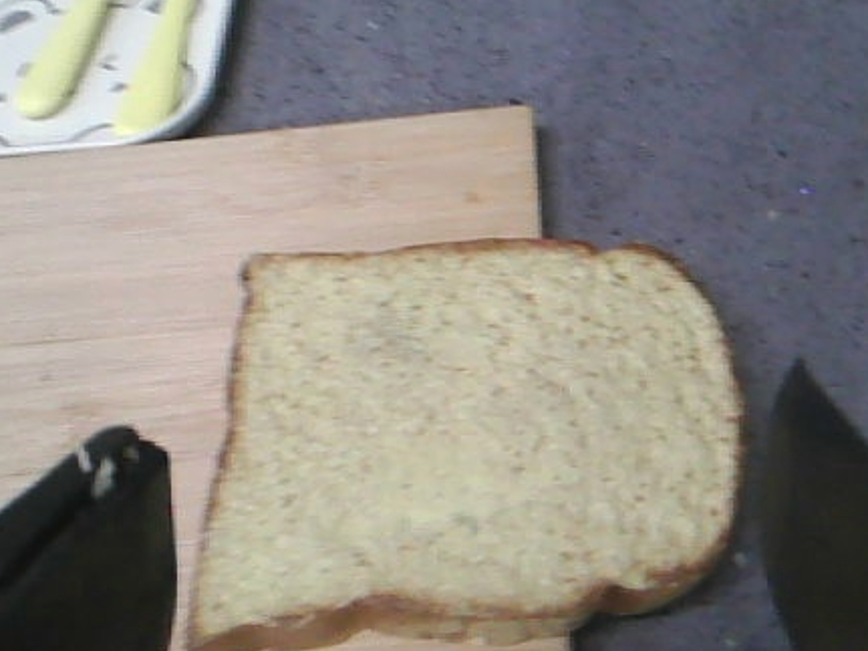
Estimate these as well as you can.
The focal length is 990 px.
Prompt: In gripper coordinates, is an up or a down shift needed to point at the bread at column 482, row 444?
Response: You'd move down.

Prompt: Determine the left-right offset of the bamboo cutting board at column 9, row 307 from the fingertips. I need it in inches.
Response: Maybe 5.8 in left.

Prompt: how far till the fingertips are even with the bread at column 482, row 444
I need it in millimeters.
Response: Roughly 132 mm ahead of the tips.

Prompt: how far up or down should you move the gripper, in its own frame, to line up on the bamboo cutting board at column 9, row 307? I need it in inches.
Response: It's 2.9 in down in the gripper's frame.

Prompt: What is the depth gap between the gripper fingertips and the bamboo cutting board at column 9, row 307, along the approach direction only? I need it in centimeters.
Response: About 20.3 cm, forward only.

